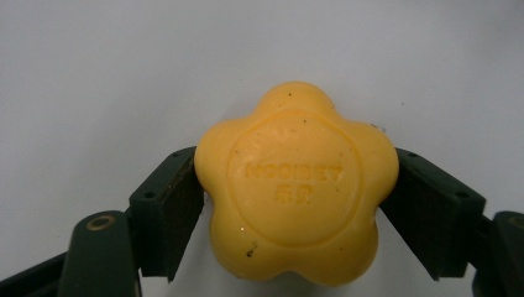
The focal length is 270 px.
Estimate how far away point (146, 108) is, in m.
0.123
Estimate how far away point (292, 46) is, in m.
0.123
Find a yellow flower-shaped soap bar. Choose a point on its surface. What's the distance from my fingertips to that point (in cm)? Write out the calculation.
Where the fingertips would meet: pixel (284, 166), depth ≈ 11.4 cm
Yellow flower-shaped soap bar: pixel (297, 165), depth ≈ 6.6 cm
Forward = object depth - fingertip depth = 6.6 - 11.4 = -4.8 cm
Right of the fingertips ≈ -0.1 cm
Down from the fingertips ≈ -0.3 cm
Straight-line distance = √(forward² + right² + down²) = √((-4.8)² + (-0.1)² + (-0.3)²) = 4.8 cm
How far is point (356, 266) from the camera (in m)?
0.066
